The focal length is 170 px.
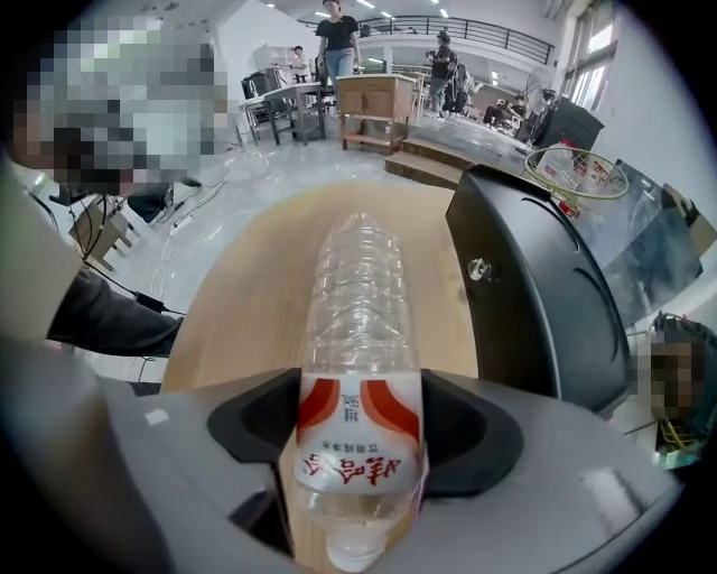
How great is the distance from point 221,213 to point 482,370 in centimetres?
164.7

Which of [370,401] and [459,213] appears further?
[459,213]

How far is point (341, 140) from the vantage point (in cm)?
183.3

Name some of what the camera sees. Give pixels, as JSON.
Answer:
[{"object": "bottle", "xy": [361, 335]}]

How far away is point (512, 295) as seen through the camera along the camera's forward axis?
0.310ft

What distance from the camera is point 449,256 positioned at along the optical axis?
185 millimetres

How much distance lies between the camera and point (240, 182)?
51.86 inches

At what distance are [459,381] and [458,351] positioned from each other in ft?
0.277

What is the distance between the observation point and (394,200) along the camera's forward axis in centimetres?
24.3

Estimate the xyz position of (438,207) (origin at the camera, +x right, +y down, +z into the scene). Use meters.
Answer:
(0.121, -0.127, 0.235)

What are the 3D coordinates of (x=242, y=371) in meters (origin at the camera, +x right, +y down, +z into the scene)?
(-0.104, 0.072, 0.124)

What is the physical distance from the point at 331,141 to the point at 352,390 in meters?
2.707

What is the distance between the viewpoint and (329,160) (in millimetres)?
1427

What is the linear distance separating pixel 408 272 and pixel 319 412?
14.8 centimetres

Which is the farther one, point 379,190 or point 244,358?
point 379,190

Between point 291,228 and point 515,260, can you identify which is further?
point 291,228

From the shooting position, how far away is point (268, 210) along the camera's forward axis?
238mm

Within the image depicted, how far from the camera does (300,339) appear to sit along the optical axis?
0.140m
